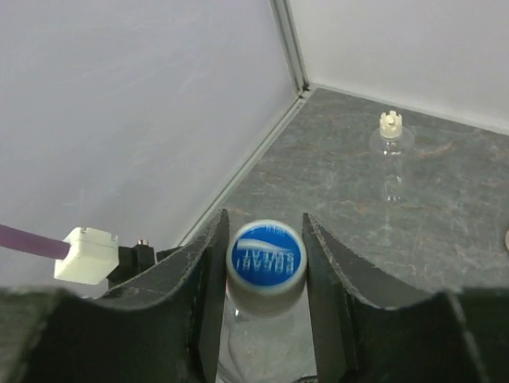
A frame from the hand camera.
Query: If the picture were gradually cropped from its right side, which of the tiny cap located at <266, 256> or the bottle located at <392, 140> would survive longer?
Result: the tiny cap
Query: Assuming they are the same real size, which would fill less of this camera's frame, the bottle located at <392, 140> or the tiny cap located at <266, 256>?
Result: the bottle
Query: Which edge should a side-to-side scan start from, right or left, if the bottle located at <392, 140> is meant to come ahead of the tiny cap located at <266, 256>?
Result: right
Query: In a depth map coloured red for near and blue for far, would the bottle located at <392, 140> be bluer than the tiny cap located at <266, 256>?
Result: yes
